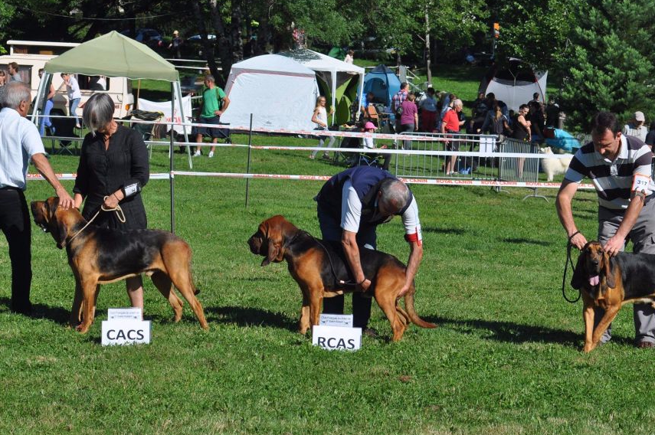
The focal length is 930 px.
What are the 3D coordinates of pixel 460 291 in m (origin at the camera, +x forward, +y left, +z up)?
(9.12, -1.30, -0.73)

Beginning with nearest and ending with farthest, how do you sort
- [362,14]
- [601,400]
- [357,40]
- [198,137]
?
[601,400], [198,137], [362,14], [357,40]

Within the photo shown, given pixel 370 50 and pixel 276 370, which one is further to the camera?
pixel 370 50

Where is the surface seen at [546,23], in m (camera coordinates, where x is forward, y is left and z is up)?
(36.97, -8.75, 7.76)

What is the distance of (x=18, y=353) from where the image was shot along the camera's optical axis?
20.8 ft

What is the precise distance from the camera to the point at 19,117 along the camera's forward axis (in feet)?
22.5

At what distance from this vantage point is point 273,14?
3074 cm

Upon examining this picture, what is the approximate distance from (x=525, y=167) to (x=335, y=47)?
25.7 metres

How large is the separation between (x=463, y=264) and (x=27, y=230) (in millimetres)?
5204

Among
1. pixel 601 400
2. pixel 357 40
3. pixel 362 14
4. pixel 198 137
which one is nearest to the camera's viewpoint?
pixel 601 400

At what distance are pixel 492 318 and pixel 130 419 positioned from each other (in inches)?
151

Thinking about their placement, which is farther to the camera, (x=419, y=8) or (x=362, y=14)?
(x=419, y=8)

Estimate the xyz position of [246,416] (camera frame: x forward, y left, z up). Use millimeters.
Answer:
(5261, 458, -1123)

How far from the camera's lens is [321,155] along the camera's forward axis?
877 inches

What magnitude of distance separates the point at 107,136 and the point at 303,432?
113 inches

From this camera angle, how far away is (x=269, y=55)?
2683 centimetres

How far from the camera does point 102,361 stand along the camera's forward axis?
614 cm

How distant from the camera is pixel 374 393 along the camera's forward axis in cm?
573

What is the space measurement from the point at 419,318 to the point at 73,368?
256cm

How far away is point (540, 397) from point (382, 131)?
19935 millimetres

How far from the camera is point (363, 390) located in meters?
5.77

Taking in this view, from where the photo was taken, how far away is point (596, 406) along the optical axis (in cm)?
563

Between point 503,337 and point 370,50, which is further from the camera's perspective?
point 370,50
